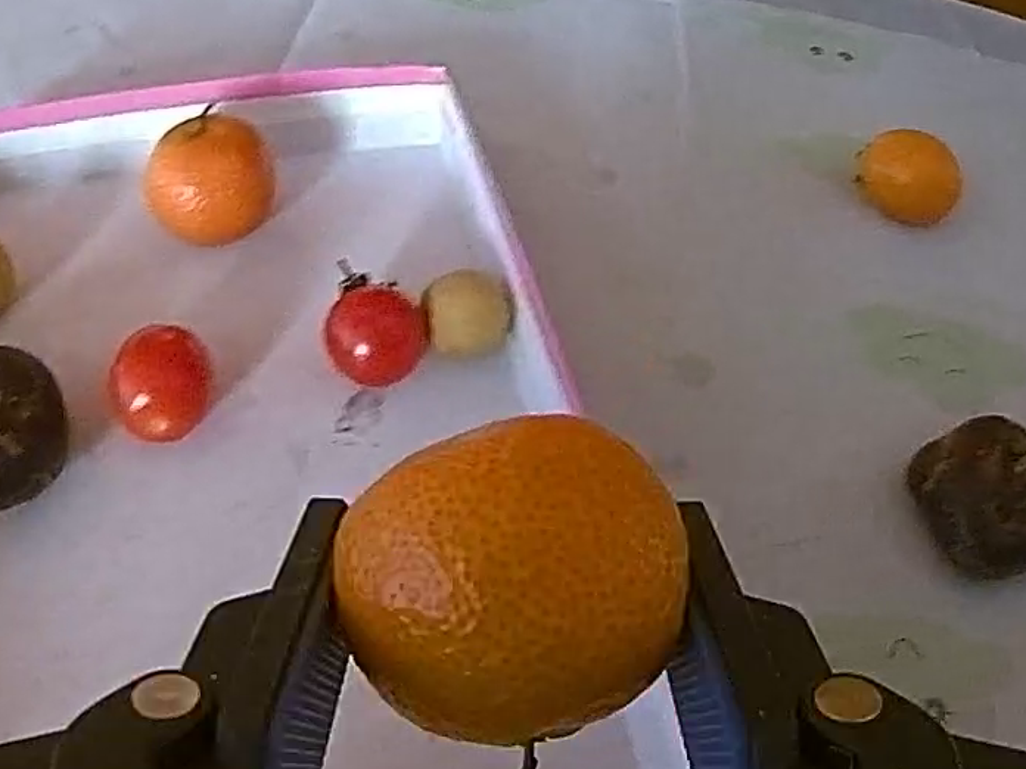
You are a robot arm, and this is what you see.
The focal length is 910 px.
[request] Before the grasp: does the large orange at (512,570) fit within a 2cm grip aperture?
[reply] no
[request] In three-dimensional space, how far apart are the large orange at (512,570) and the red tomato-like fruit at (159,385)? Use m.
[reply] About 0.139m, straight-line.
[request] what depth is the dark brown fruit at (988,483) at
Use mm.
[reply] Roughly 210mm.
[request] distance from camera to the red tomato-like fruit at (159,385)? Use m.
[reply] Roughly 0.202m.
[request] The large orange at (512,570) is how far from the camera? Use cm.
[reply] Close to 8.9cm.
